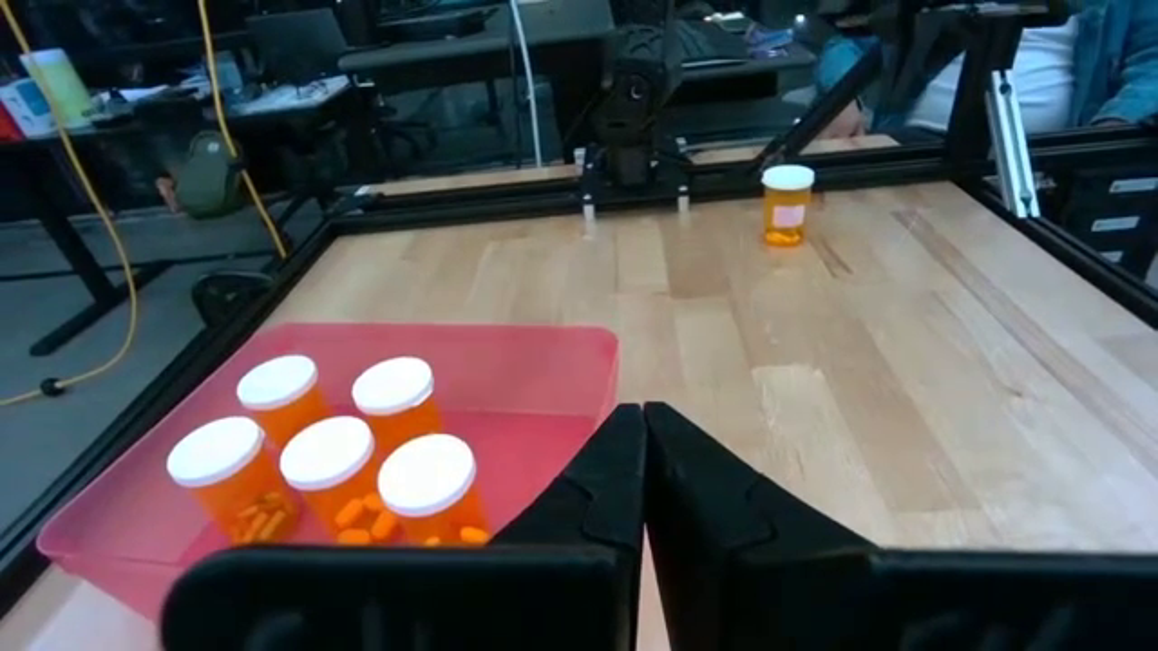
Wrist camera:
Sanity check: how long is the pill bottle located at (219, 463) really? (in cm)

About 7.9 centimeters

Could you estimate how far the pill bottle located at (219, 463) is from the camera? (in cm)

About 30.3 centimeters

